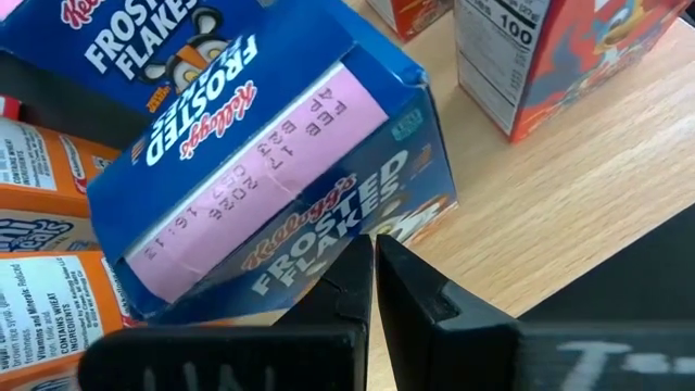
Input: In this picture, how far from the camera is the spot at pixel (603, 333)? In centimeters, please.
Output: The depth is 3.5 centimeters.
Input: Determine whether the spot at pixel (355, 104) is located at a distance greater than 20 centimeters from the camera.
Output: No.
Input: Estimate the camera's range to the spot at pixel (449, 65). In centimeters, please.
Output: Looks like 18.4 centimeters.
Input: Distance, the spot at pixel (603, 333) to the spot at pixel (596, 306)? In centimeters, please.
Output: Just about 17.1 centimeters.
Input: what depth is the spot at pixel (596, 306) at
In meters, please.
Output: Roughly 0.170 meters.
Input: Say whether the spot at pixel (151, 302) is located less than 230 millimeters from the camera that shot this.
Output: Yes.
